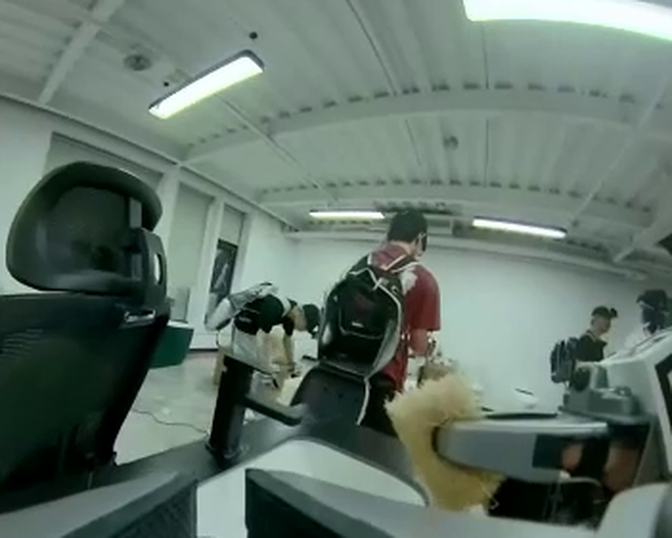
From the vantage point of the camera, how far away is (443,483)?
0.161 meters

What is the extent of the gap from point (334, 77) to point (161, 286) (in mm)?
2538

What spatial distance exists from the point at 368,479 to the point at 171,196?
4.135m

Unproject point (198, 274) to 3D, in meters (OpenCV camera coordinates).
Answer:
(-2.137, 0.036, 4.228)

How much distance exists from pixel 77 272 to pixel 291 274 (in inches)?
197.12

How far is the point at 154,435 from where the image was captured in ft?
4.875

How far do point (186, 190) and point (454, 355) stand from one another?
4633 millimetres

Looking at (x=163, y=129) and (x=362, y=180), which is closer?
(x=163, y=129)

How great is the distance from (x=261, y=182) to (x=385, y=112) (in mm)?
2515

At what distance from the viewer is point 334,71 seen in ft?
7.440

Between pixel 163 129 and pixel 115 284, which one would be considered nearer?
pixel 115 284

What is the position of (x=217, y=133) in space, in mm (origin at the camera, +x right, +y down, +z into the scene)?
(-1290, -1683, 3196)

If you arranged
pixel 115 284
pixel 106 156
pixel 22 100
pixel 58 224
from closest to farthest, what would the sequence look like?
pixel 58 224
pixel 115 284
pixel 22 100
pixel 106 156

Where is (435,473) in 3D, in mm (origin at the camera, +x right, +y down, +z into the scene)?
(72, 123, 163)

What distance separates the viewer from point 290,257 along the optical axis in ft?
17.334

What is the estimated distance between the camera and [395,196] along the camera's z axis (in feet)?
13.272

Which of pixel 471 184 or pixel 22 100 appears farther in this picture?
pixel 471 184

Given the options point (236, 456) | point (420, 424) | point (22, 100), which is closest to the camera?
point (420, 424)

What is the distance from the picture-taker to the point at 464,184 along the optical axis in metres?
3.766

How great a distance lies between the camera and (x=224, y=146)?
10.601 ft

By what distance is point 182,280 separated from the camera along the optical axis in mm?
3994

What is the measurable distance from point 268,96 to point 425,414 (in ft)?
9.893

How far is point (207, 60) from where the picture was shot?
205.0 centimetres
